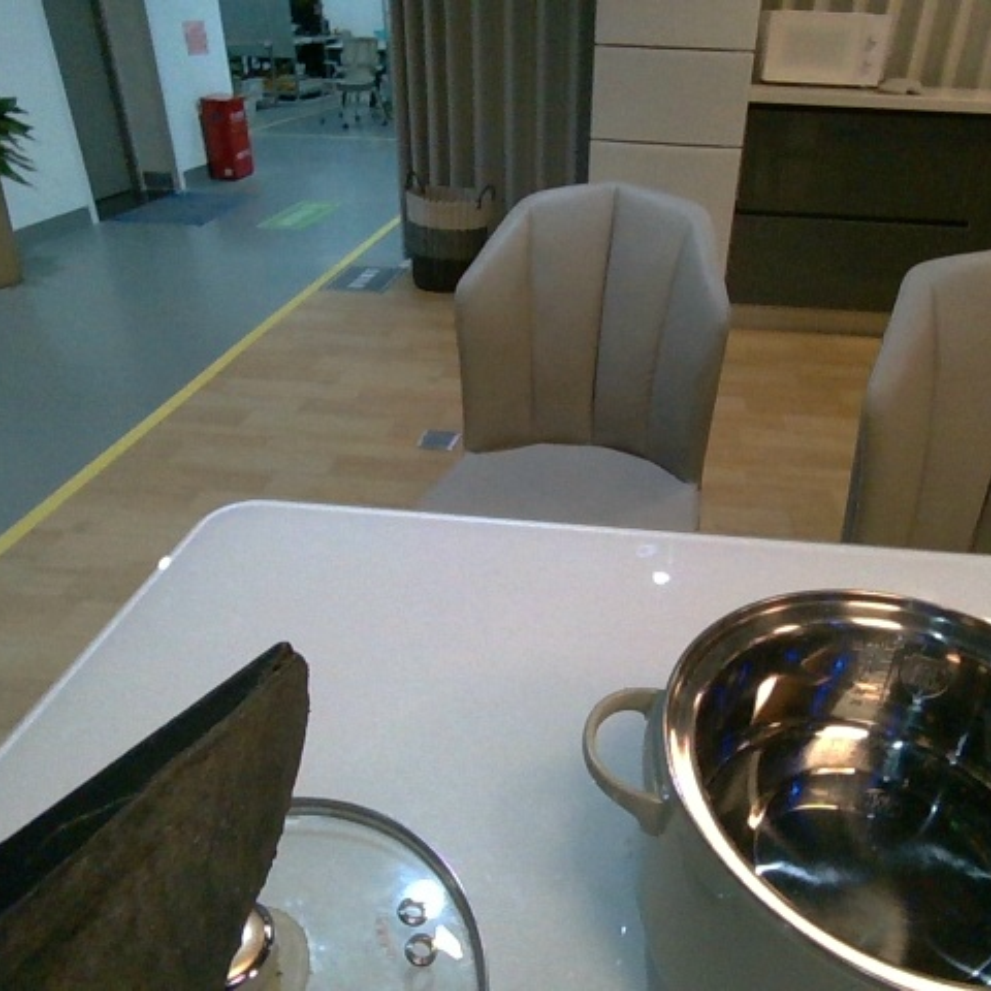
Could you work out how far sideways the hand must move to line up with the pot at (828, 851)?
0.135 m right
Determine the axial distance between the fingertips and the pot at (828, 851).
approximately 0.218 m
